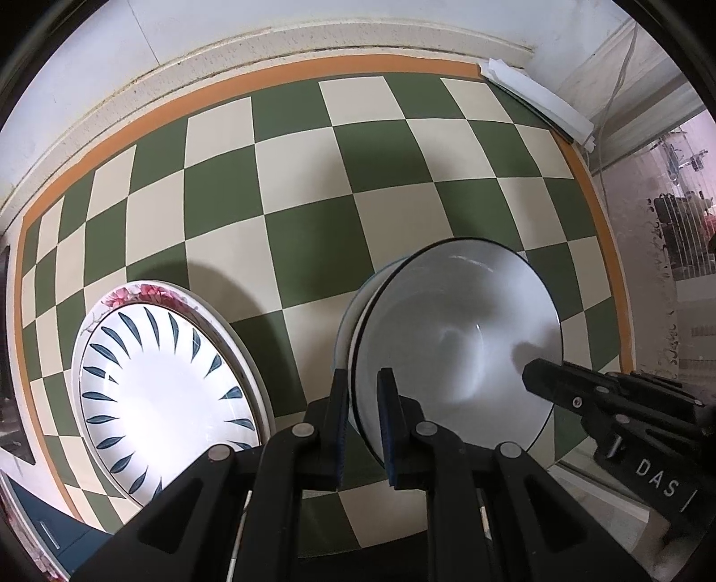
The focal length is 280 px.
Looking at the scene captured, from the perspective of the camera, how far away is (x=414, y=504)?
19.4cm

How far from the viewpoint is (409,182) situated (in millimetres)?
220

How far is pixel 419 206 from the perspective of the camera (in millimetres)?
218

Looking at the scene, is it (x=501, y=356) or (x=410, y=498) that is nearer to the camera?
(x=501, y=356)

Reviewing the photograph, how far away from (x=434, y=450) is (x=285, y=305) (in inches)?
6.22

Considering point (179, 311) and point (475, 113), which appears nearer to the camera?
point (179, 311)

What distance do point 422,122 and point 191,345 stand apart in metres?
0.285

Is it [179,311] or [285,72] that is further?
[285,72]

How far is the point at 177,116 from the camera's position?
202 mm

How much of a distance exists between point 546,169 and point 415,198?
18.9 centimetres

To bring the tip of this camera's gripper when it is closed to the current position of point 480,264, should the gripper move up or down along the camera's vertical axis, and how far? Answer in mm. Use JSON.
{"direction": "up", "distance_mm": 54}

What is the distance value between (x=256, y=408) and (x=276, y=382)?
0.136ft

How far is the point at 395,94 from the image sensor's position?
0.754 feet

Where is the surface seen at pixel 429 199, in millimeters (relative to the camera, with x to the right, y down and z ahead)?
(59, -89, 220)

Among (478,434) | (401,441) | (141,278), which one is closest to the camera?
(401,441)

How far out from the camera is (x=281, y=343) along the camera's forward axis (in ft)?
0.645

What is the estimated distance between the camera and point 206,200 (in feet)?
0.653

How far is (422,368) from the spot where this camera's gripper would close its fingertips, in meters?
0.044

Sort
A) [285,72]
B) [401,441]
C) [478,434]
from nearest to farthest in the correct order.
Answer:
[401,441] → [478,434] → [285,72]

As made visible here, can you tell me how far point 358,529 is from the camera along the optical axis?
0.187m

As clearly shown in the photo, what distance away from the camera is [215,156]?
0.203 m

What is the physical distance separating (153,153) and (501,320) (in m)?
0.350

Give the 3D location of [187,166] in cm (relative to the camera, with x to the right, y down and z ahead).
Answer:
(-16.5, -13.0, 19.9)

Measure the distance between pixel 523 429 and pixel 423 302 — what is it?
0.297 feet

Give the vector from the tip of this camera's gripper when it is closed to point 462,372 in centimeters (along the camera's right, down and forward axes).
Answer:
(6.3, 0.8, 2.9)

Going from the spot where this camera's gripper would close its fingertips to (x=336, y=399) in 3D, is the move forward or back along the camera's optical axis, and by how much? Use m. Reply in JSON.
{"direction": "back", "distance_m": 0.037}

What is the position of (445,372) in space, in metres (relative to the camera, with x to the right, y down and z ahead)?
(0.051, 0.042, 0.159)
